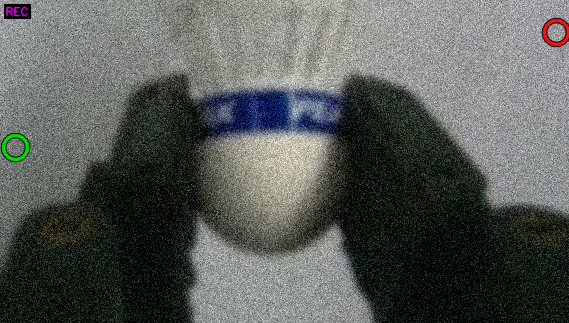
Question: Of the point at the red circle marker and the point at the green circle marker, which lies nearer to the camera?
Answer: the point at the green circle marker

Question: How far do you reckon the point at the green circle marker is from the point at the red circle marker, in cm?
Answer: 22.7 centimeters

